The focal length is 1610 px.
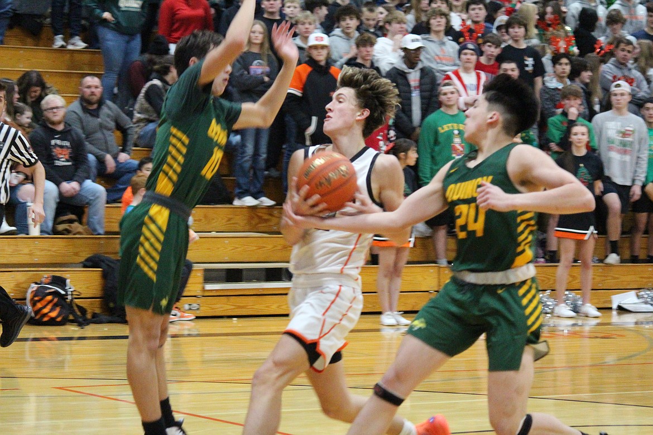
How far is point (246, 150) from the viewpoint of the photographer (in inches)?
708

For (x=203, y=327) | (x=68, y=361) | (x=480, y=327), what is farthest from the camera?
(x=203, y=327)

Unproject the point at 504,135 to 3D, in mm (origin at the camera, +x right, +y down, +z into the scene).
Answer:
(738, -342, 6684)

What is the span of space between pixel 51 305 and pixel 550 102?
8227mm

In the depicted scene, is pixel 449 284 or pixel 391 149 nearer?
pixel 449 284

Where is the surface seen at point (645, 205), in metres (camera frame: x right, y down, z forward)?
(4.18, -0.16, 21.10)

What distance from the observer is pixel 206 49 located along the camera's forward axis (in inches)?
297

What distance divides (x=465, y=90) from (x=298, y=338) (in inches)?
488

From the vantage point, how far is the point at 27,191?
16.5 m

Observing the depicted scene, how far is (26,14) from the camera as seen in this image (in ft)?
68.7

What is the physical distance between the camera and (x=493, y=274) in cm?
646

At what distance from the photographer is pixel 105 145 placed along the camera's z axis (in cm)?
1813

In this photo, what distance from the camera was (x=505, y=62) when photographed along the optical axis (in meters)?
19.4

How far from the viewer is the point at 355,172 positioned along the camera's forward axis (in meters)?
6.91

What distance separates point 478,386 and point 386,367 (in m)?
1.22

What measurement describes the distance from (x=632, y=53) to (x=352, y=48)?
231 inches

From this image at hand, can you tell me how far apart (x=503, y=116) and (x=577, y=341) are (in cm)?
892

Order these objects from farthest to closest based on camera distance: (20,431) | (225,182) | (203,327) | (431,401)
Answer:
(225,182) → (203,327) → (431,401) → (20,431)

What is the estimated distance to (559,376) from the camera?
1189 cm

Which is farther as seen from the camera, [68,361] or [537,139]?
[537,139]

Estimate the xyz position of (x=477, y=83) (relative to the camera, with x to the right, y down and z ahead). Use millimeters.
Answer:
(1778, -1581, 18969)

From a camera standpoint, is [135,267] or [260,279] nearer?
[135,267]

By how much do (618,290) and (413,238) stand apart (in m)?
4.15
